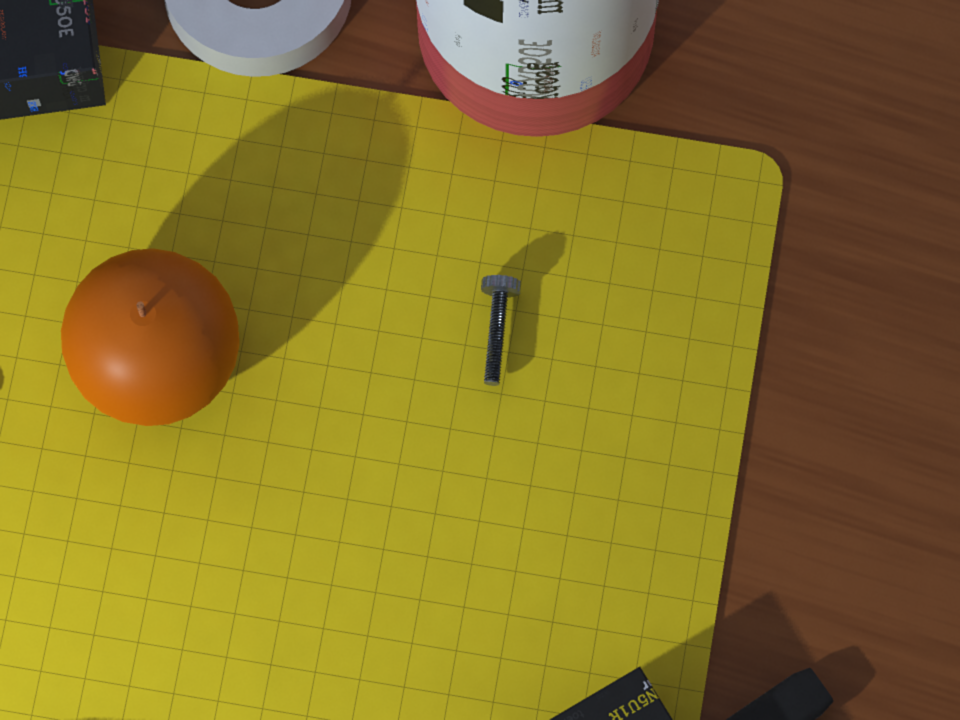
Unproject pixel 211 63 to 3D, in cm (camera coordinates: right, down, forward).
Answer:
(-9.9, -11.0, 133.3)

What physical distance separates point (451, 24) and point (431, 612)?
0.208 metres

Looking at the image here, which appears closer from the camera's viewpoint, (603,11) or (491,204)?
(603,11)

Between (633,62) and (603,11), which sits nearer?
(603,11)

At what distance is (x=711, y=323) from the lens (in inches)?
51.47

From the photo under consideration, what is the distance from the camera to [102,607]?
1.278 metres

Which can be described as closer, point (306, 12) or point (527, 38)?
point (527, 38)

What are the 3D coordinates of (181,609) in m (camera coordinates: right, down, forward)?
(-0.106, 0.088, 1.278)

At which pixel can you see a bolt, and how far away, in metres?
(497, 321), 1.298 metres

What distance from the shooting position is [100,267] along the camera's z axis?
4.155ft

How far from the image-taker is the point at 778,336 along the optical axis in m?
1.308

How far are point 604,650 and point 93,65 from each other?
0.278m

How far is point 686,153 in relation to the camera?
4.349 ft

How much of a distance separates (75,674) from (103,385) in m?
0.104

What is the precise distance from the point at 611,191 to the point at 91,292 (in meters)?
0.198

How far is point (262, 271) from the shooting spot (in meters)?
1.313

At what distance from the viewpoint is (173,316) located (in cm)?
124.9

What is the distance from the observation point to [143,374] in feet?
4.094
